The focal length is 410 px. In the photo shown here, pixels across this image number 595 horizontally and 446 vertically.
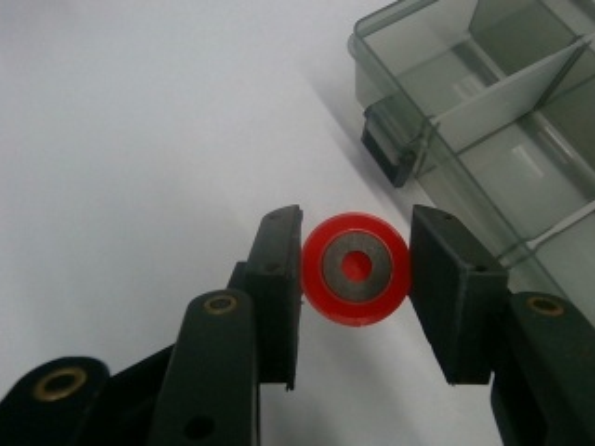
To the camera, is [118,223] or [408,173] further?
[118,223]

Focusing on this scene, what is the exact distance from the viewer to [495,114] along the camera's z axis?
0.15m

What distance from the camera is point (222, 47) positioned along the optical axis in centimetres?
20.1

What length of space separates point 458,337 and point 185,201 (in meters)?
0.13

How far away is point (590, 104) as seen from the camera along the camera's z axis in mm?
141

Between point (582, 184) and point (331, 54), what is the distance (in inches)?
4.87

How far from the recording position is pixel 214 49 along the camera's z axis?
0.20 metres

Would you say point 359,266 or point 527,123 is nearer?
point 359,266

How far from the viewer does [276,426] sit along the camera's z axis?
0.14 meters

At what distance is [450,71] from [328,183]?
0.254 feet

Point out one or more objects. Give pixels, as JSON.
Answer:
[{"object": "ring", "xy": [354, 270]}]

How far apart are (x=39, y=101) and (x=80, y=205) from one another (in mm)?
64

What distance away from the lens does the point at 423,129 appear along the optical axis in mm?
131

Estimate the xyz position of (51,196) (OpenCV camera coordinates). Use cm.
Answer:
(-10.9, -1.2, 18.4)

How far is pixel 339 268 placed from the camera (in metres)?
0.09

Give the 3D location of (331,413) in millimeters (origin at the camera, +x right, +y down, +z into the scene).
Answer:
(12, 68, 142)

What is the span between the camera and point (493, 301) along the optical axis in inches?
2.65

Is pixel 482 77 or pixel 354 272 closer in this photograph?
pixel 354 272
